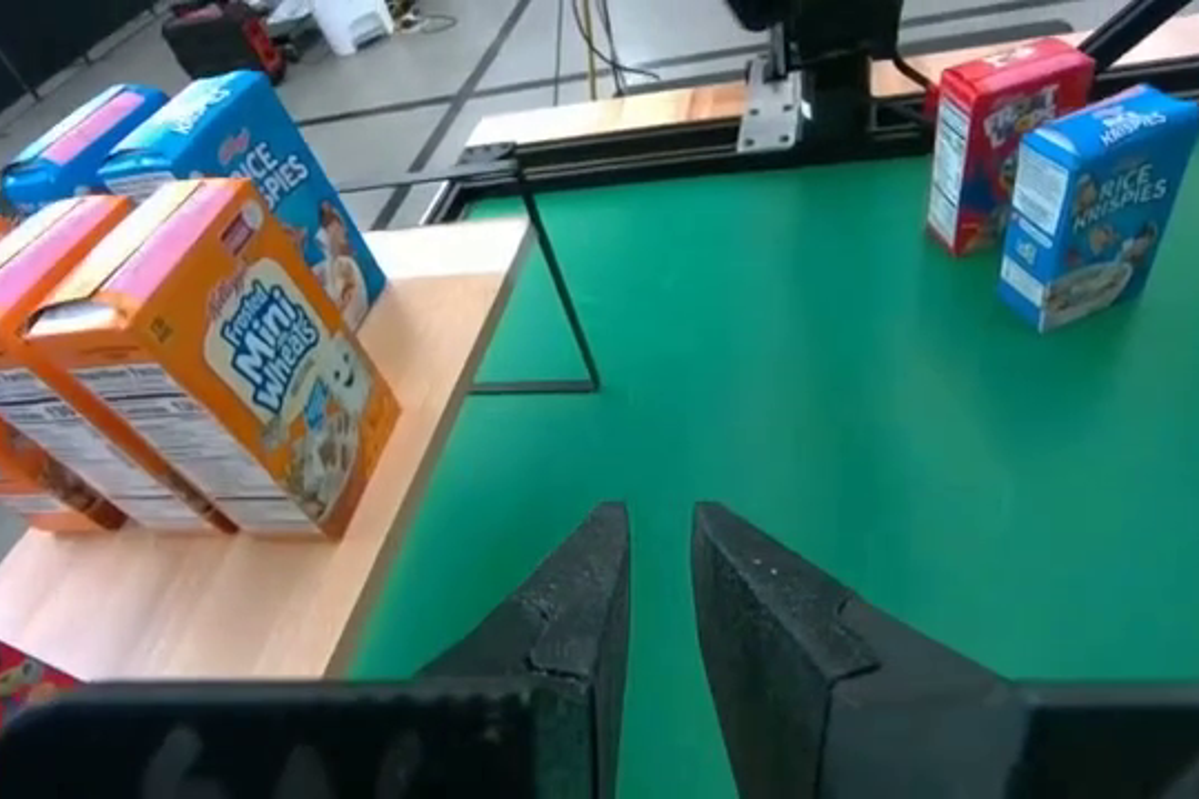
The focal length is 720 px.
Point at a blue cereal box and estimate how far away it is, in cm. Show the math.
Pixel: (1104, 158)
Edges: (1044, 328), (1127, 91)
Apparent size = sqrt((1127 - 1044)**2 + (328 - 91)**2) = 251 px
Physical size ~ 13.4 cm
Depth = focal length * physical size / apparent size = 720 * 13.4 / 251 = 38.4 cm
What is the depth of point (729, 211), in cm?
60.9
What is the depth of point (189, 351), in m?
0.219
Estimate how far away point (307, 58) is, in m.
3.980
